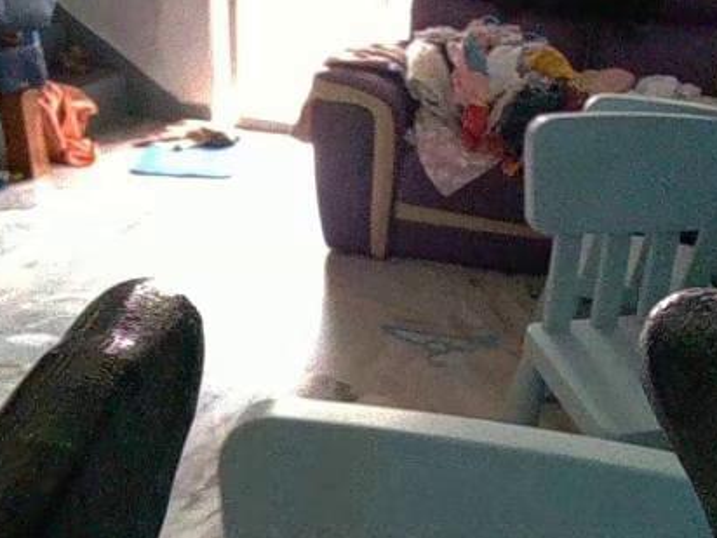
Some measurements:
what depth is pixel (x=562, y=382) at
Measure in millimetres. Roughly 1088 millimetres
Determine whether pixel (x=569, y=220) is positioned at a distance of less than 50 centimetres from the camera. Nope
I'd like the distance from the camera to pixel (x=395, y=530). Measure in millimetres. Roughly 412 millimetres
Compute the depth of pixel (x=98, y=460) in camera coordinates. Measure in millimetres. Roughly 67 millimetres
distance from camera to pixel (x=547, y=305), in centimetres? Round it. Roughly 120 centimetres
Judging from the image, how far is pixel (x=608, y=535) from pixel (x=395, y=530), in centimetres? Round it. Roughly 12 centimetres
